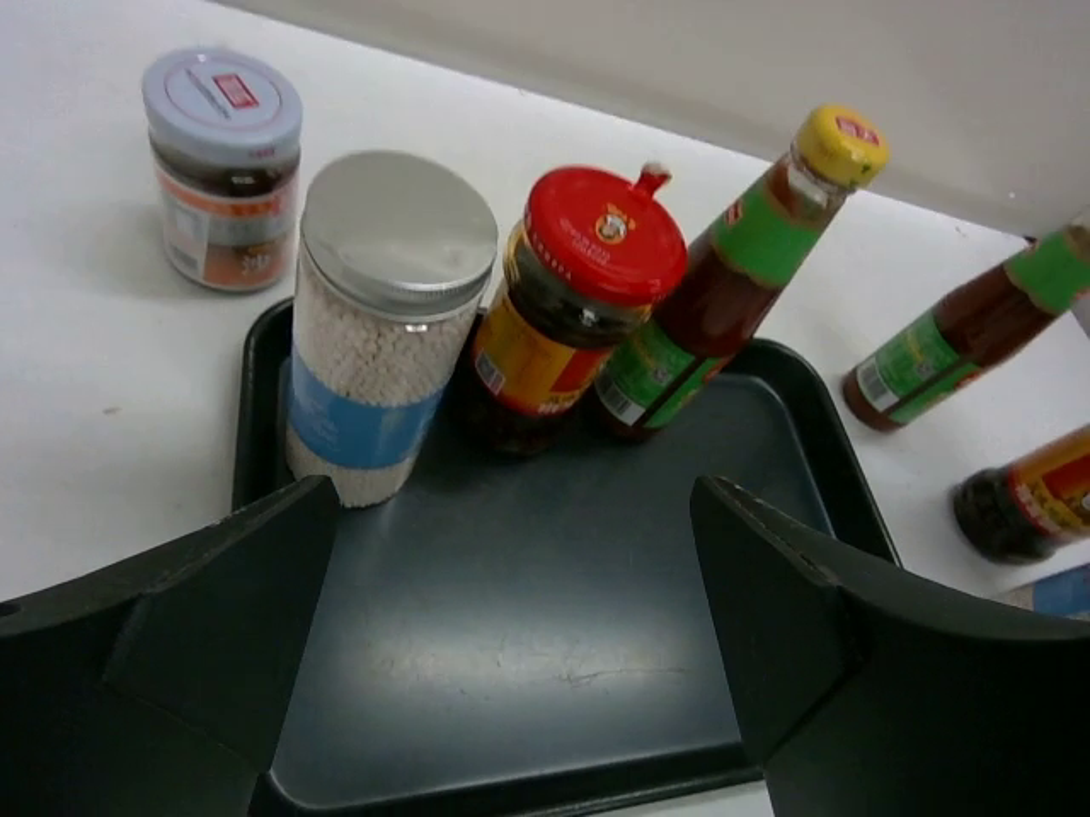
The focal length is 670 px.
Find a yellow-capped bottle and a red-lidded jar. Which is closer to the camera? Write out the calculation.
Yellow-capped bottle: at (751, 251), depth ≈ 26.7 cm
Red-lidded jar: at (596, 251), depth ≈ 23.8 cm
Depths: 23.8 < 26.7
Closer to the camera: red-lidded jar
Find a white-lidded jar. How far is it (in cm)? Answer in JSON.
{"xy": [399, 237], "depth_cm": 19.0}
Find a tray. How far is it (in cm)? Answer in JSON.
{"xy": [513, 656], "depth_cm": 29.1}
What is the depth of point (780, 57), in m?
0.548
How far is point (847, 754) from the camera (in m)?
0.078
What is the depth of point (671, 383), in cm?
32.6
